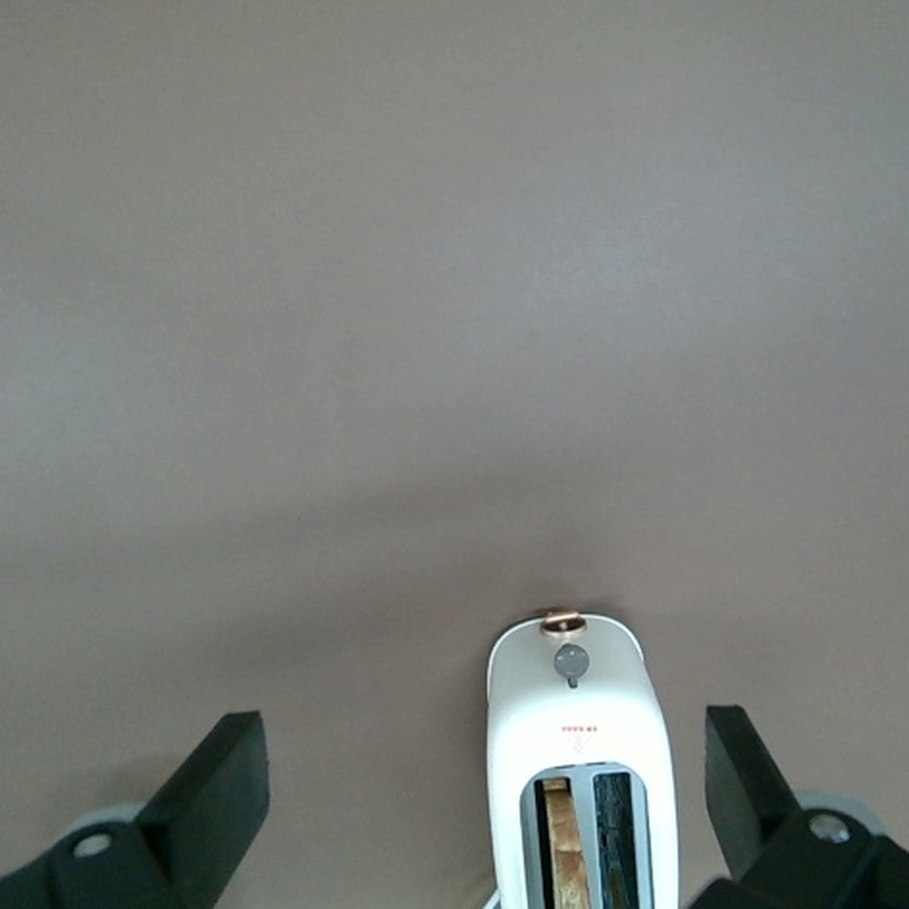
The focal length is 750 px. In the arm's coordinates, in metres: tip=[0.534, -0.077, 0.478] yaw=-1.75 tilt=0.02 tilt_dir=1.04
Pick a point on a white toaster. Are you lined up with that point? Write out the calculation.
White toaster: pixel (580, 765)
Where the gripper would land: (526, 457)
Error right in the image ≈ 0.039 m
Error up in the image ≈ -0.202 m
Image right, in the arm's axes = (cos(yaw), sin(yaw)) = (cos(-1.75), sin(-1.75)) = (-0.178, -0.984)
Image up, in the arm's axes = (-sin(yaw), cos(yaw)) = (0.984, -0.178)
Move = error right × image right + error up × image up = 0.039 × (-0.178, -0.984) + (-0.202) × (0.984, -0.178) = (-0.206, -0.002) m
New position = tip + move = (0.534, -0.077) + (-0.206, -0.002) = (0.328, -0.079) m
Distance to move = √((-0.206)² + (-0.002)²) = 0.206 m
Lined up (within 0.02 m)? 0.206 ≥ 0.02, so no
